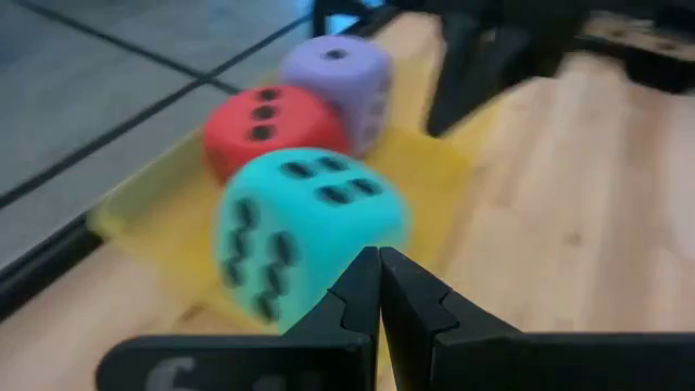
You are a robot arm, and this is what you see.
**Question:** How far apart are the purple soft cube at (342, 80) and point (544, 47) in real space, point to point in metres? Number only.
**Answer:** 0.139

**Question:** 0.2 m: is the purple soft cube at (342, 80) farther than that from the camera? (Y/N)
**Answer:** Y

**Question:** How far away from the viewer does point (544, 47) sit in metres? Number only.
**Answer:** 0.171

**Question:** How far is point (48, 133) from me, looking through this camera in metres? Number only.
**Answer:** 1.683

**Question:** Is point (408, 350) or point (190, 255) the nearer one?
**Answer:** point (408, 350)

